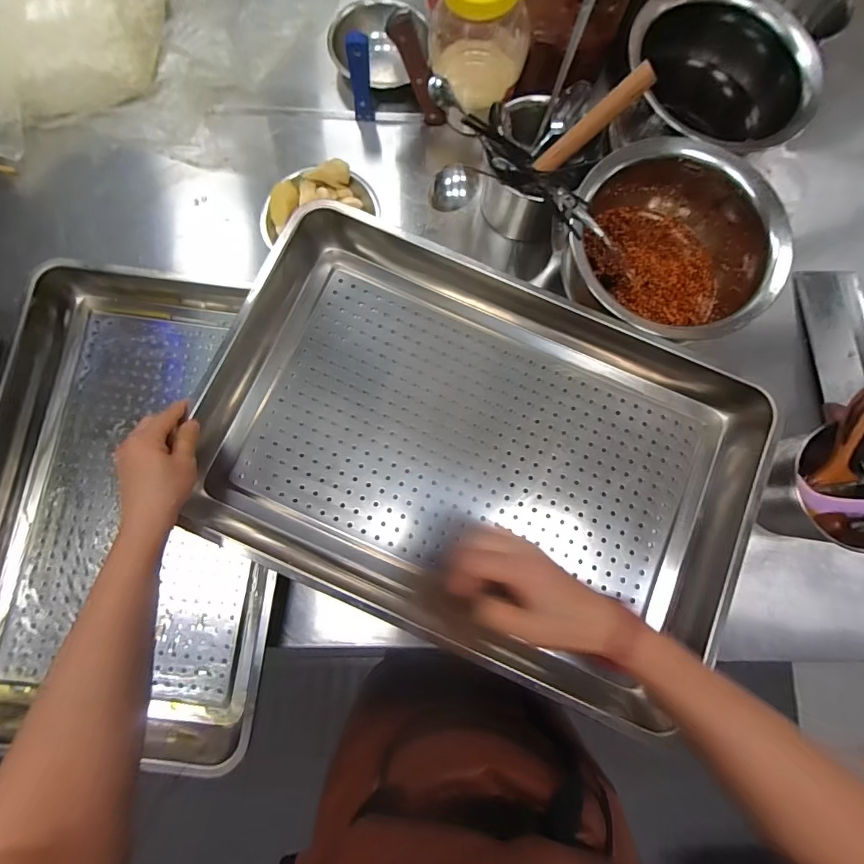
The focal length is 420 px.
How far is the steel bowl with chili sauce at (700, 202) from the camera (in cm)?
53.1
